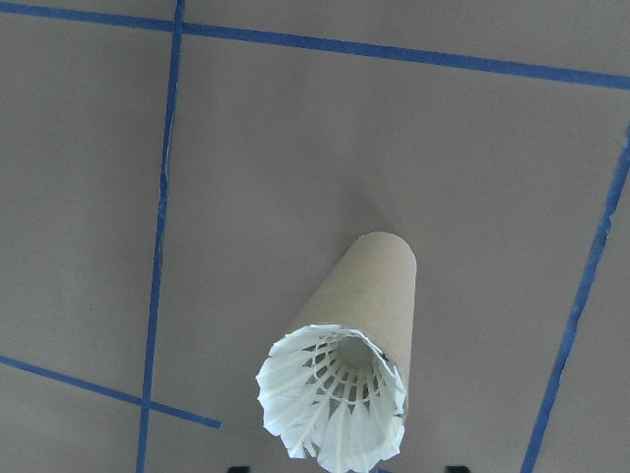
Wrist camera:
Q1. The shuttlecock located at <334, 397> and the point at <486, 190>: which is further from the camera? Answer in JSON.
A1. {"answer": "point at <486, 190>"}

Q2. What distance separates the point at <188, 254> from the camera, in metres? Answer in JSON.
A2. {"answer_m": 0.471}

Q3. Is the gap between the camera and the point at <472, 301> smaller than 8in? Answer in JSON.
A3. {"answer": false}

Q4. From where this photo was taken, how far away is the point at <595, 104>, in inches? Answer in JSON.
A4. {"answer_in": 14.2}

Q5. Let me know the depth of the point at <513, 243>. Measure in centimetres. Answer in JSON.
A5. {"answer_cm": 39.5}

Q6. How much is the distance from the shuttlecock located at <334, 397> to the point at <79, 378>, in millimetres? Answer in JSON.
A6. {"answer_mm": 413}

